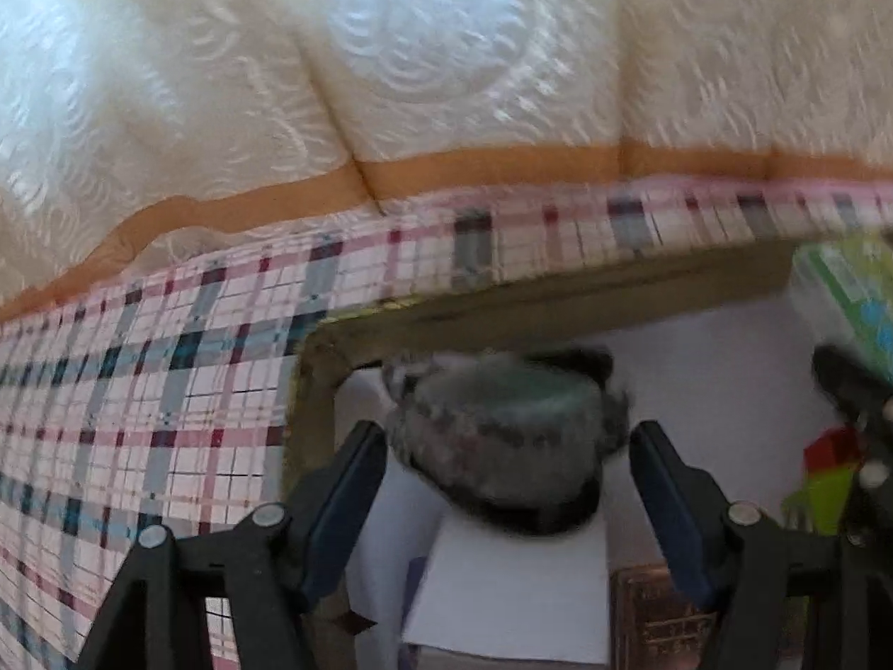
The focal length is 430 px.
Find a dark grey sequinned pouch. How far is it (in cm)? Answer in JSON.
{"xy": [501, 430], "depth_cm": 9.3}
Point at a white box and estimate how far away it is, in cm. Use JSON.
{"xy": [514, 605], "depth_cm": 7.9}
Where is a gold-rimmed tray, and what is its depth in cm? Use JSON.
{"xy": [313, 372], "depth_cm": 13.6}
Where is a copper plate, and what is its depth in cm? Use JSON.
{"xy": [661, 625], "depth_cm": 9.8}
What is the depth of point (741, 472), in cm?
13.7
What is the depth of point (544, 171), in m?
0.231
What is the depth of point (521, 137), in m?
0.212
